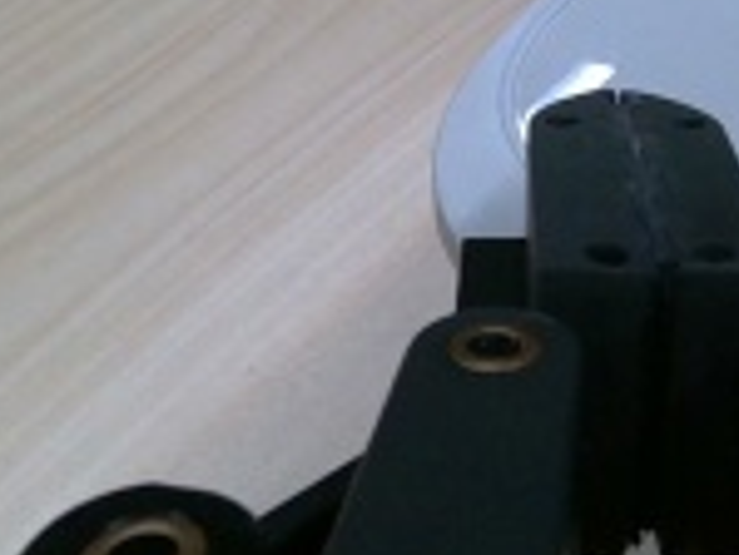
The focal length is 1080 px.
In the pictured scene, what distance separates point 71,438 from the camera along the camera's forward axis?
23.7 cm

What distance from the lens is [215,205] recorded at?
264mm

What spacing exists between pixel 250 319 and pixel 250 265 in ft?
0.05

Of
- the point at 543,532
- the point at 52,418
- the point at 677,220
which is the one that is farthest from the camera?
the point at 52,418

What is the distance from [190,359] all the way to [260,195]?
44 millimetres

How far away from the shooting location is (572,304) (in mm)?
84

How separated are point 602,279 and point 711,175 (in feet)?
0.06

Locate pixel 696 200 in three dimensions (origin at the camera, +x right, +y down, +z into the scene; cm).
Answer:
(2.8, -0.6, 8.8)

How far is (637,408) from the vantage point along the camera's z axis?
0.275 feet

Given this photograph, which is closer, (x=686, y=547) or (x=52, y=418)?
(x=686, y=547)

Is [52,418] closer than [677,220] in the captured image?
No

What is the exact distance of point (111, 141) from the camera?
27.6cm

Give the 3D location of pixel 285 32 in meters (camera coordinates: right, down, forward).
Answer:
(-0.022, -0.066, 0.291)

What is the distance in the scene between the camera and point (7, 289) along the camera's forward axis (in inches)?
10.12

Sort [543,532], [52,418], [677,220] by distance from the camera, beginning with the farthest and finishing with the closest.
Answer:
[52,418] → [677,220] → [543,532]

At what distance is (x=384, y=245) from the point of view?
10.02 inches

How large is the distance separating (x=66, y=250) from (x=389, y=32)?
9.8 centimetres

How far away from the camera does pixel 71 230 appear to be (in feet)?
0.87

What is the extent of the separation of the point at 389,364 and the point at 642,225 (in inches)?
6.10

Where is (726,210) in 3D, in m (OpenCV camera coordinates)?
(0.029, -0.005, 0.085)

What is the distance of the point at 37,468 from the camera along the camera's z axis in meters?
0.23

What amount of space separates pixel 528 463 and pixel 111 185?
21.8cm

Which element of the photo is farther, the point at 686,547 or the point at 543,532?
the point at 686,547
